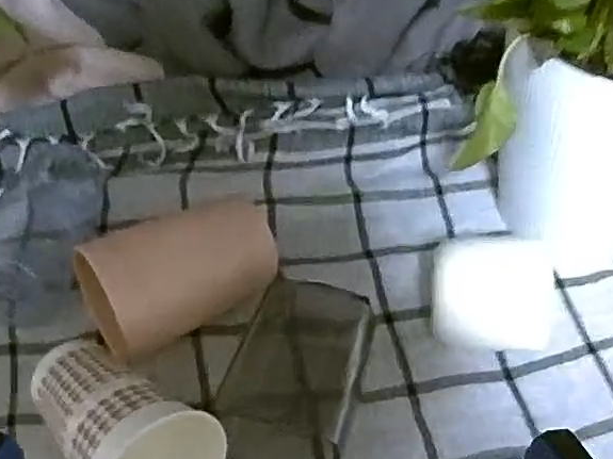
Quick one: tapping the checked paper cup at (126, 441) to move it nearer the white cup at (491, 308). left or right side, as seen in the image?
Answer:
Left.
If this picture were rotated 90 degrees clockwise, which of the checked paper cup at (126, 441) or the white cup at (491, 308) would be further left?
Answer:
The checked paper cup.
Seen from the reverse side of a transparent slide of this photo, which side of the white cup at (491, 308) is the checked paper cup at (126, 441) on: right or left?
Answer:
Right.
If the image is covered over from the bottom upward, is the tan paper cup at (179, 276) hidden before the checked paper cup at (126, 441)?
Answer:
No.
